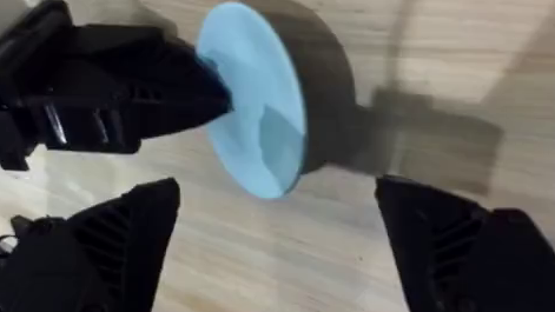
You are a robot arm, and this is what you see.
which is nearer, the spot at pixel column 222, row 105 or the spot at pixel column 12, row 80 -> spot at pixel column 12, row 80
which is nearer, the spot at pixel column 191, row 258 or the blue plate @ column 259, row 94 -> blue plate @ column 259, row 94
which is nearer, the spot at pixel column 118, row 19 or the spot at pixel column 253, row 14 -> spot at pixel column 253, row 14
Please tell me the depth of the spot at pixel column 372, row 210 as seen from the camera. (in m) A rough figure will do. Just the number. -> 0.26
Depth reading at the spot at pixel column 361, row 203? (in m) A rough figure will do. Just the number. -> 0.27
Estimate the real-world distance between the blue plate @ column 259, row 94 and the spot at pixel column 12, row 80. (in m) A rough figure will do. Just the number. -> 0.13
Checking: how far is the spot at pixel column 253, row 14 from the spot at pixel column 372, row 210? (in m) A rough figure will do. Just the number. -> 0.13
